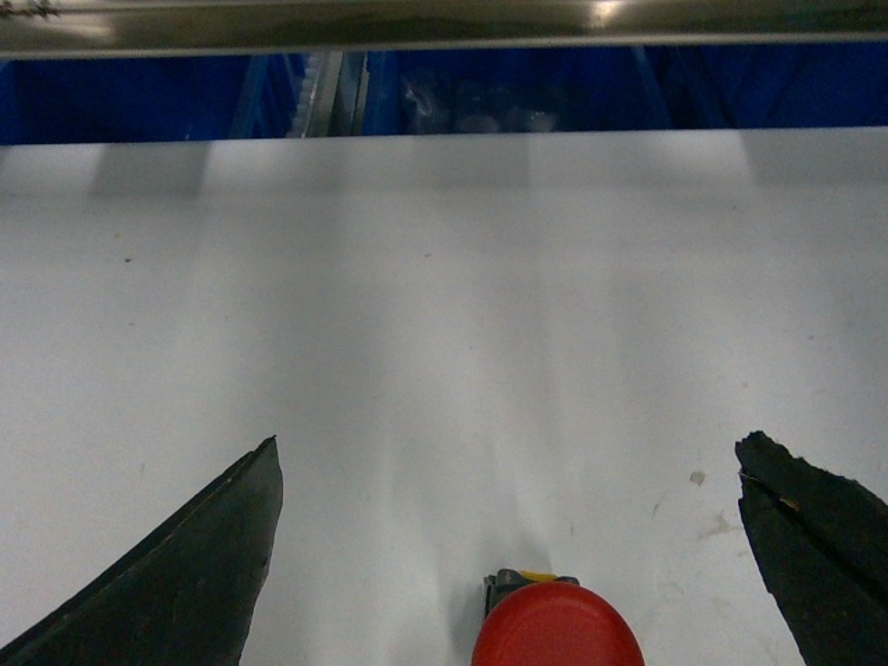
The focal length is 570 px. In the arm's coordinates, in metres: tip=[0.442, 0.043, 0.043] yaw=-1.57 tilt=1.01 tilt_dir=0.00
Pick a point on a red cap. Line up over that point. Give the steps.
Red cap: pixel (558, 629)
Where the gripper would land: (491, 552)
Gap right in the picture ≈ 0.011 m
Gap up in the picture ≈ -0.024 m
Picture right, in the arm's axes = (cos(yaw), sin(yaw)) = (cos(-1.57), sin(-1.57)) = (0.001, -1.000)
Picture up, in the arm's axes = (-sin(yaw), cos(yaw)) = (1.000, 0.001)
Move = gap right × picture right + gap up × picture up = 0.011 × (0.001, -1.000) + (-0.024) × (1.000, 0.001) = (-0.024, -0.011) m
Target = tip + move = (0.442, 0.043) + (-0.024, -0.011) = (0.418, 0.032) m
Distance to move = √((-0.024)² + (-0.011)²) = 0.026 m
Lined up already (within 0.02 m)? 0.026 ≥ 0.02, so no
